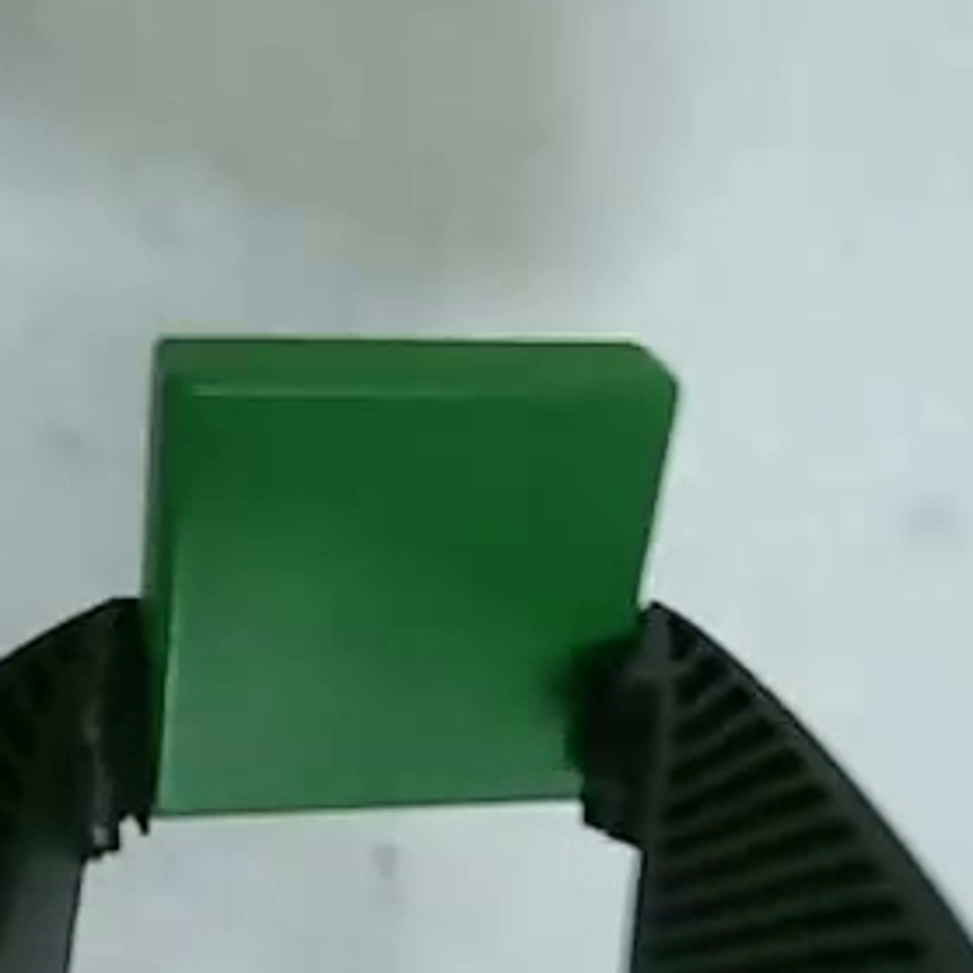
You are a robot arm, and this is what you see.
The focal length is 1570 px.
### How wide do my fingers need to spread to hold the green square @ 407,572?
It's about 1.5 in across.

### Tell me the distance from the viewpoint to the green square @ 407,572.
4.8 in, roughly.

